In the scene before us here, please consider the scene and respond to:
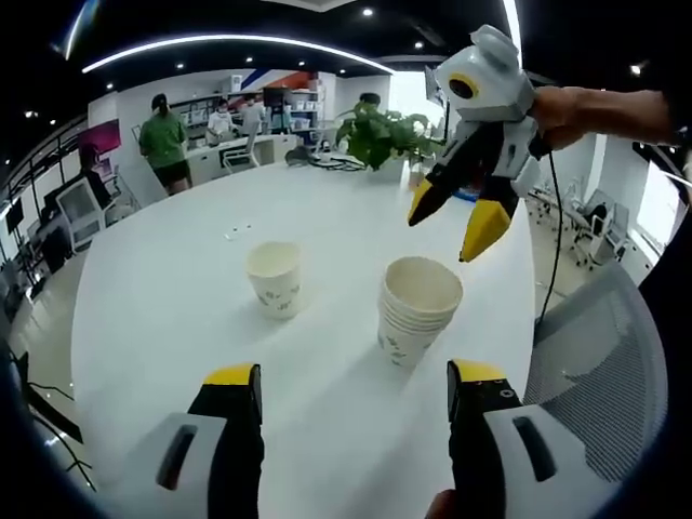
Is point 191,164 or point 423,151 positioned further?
point 191,164

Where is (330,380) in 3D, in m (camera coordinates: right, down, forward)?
(-0.023, 0.131, 0.222)

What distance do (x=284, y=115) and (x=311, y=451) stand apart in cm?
442.1

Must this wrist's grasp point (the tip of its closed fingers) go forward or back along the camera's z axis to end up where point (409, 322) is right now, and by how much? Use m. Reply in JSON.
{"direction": "forward", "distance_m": 0.049}

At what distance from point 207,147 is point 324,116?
13.075ft

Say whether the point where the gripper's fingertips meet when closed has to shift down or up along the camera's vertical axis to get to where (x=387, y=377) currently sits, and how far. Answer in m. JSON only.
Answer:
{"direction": "down", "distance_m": 0.081}

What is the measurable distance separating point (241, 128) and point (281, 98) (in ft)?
3.464

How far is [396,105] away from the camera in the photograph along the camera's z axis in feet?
16.518

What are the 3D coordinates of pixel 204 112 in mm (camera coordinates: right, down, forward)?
(-3205, -3191, 3441)

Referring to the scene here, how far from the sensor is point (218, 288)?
32.5 centimetres

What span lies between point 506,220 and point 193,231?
2.012ft

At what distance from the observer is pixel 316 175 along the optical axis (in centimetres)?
86.0

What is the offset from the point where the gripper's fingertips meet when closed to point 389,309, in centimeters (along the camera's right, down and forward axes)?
(3.4, -0.9, 5.8)

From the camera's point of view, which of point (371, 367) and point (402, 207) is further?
point (402, 207)

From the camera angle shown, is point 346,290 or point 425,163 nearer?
point 346,290

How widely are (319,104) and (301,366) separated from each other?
6635mm

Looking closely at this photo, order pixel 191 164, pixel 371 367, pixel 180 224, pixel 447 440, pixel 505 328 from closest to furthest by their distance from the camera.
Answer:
pixel 447 440 < pixel 371 367 < pixel 505 328 < pixel 180 224 < pixel 191 164

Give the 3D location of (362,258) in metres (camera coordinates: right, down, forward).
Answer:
(0.020, -0.001, 0.409)

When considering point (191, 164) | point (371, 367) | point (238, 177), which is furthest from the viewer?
point (191, 164)

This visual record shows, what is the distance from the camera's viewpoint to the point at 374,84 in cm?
501.9

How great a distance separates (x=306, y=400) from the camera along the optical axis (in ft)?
0.656

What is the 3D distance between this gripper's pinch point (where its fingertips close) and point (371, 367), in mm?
137

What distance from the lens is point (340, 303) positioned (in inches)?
12.56

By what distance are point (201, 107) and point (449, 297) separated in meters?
5.669

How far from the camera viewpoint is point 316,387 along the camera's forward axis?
0.214m

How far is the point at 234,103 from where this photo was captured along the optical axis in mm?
3777

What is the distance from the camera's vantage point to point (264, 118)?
3471 millimetres
